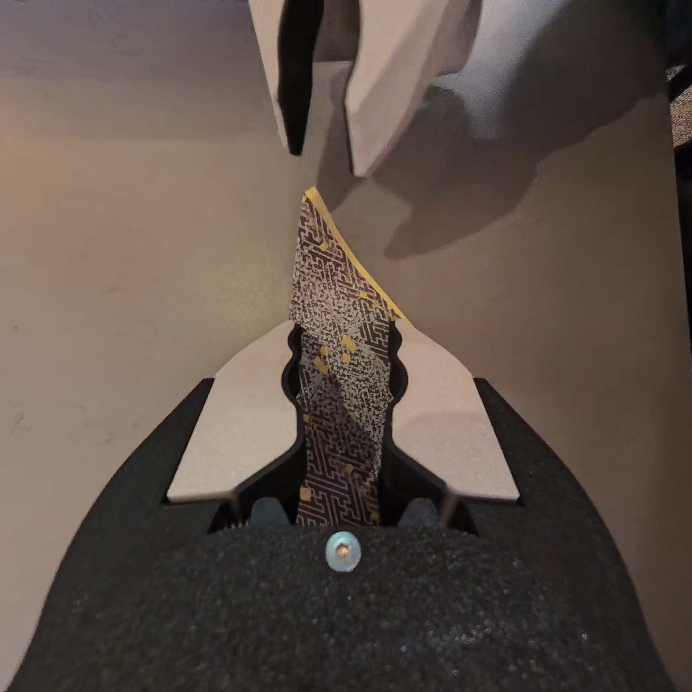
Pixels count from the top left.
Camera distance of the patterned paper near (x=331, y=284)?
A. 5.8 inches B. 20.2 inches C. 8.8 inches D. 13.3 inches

A

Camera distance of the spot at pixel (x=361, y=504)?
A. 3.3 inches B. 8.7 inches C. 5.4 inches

C

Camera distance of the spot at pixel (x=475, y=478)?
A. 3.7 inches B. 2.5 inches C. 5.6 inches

B

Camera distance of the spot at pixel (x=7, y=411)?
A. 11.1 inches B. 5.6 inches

B

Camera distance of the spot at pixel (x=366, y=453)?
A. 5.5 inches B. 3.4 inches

A

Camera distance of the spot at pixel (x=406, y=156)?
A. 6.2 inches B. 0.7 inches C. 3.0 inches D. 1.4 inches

A

